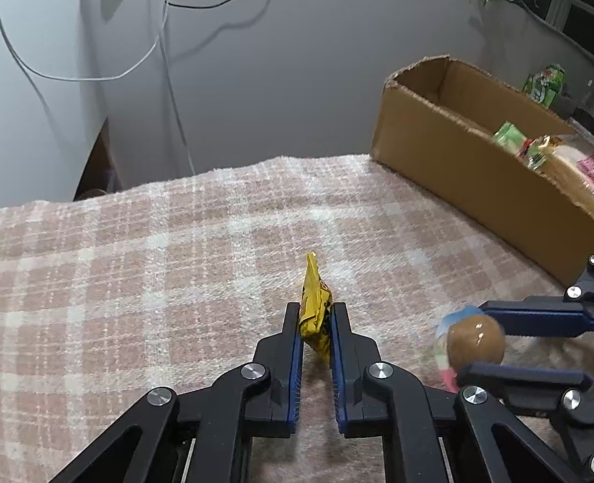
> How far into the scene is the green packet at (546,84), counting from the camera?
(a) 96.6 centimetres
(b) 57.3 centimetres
(b) 57.3 centimetres
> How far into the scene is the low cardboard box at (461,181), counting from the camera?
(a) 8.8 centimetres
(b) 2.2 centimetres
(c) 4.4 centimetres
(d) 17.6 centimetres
(d) 17.6 centimetres
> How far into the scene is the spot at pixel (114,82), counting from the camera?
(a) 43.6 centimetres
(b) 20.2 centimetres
(a) 43.6 centimetres
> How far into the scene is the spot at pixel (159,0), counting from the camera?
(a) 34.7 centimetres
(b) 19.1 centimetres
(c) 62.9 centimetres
(a) 34.7 centimetres
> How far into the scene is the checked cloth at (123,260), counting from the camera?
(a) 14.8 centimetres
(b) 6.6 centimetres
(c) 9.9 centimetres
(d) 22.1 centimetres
(a) 14.8 centimetres
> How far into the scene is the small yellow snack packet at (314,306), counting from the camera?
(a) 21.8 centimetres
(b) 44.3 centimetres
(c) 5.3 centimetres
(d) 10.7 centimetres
(d) 10.7 centimetres
